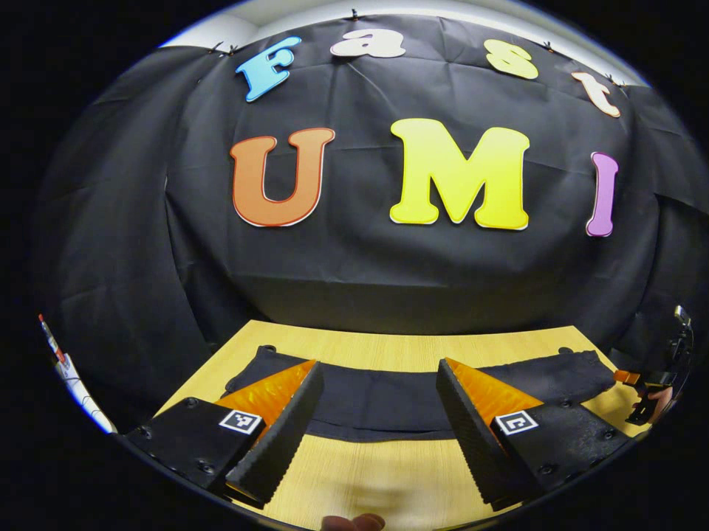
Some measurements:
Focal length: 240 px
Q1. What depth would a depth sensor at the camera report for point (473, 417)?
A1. Point (473, 417) is at a depth of 69 mm.

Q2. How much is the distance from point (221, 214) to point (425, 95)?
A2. distance from point (221, 214) to point (425, 95) is roughly 670 mm

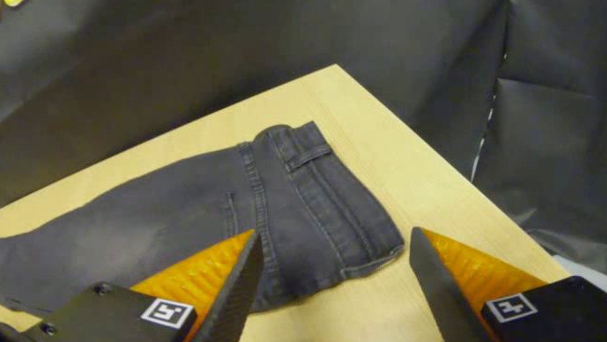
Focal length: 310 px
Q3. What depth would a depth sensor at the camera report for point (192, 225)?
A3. Point (192, 225) is at a depth of 259 mm.

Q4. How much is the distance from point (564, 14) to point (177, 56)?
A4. distance from point (564, 14) to point (177, 56) is roughly 700 mm

